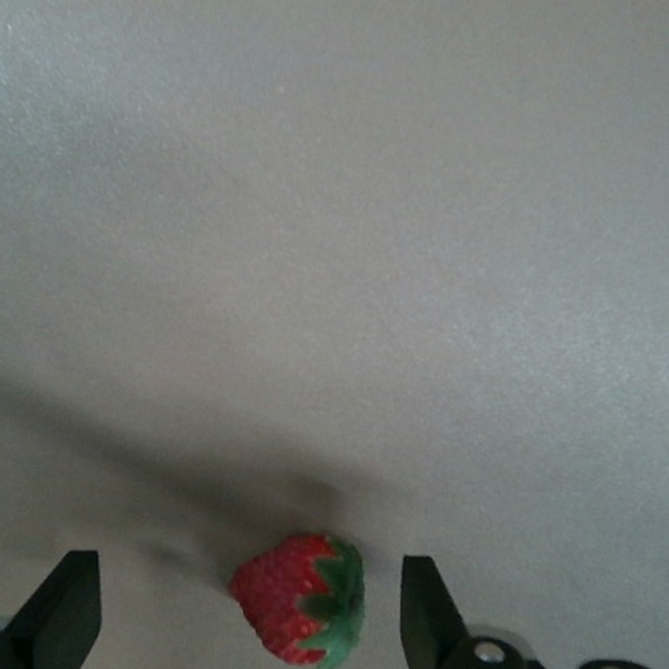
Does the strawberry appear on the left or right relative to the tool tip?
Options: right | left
right
